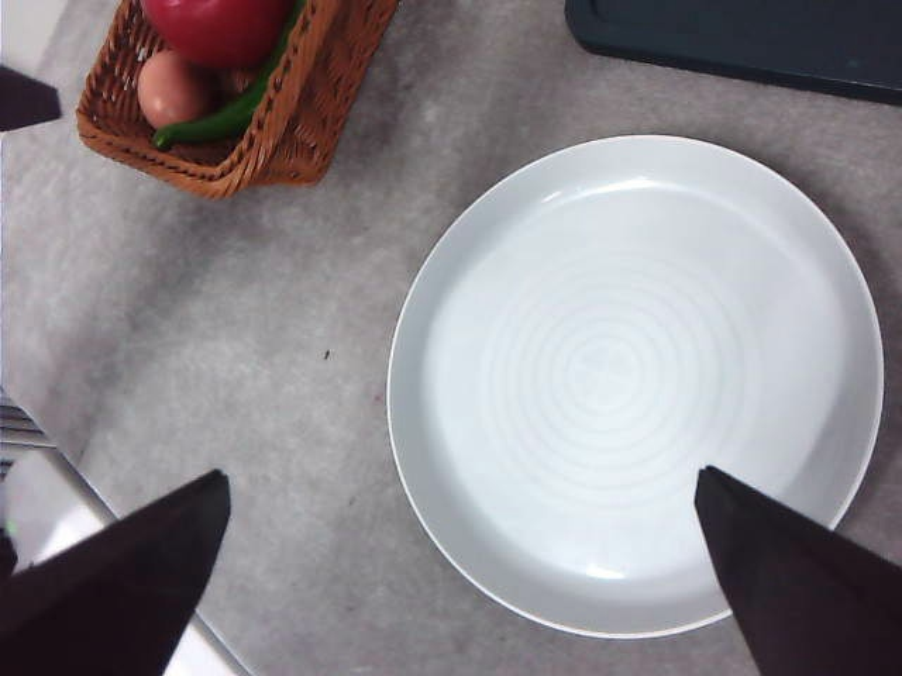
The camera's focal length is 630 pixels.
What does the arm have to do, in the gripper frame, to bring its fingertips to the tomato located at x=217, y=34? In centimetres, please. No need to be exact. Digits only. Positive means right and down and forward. [-14, -10, 29]
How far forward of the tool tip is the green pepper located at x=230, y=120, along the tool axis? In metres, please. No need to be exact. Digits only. 0.27
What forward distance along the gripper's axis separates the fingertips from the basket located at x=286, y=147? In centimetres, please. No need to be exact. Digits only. 23
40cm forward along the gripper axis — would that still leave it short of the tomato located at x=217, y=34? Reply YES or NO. NO
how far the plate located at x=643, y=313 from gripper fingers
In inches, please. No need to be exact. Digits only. 6
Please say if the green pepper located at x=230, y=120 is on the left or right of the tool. left
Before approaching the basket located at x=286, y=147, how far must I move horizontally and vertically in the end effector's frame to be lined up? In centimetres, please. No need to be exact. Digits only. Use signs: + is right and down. [-9, -4]
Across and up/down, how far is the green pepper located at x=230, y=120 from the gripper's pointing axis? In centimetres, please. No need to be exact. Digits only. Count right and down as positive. [-13, -6]
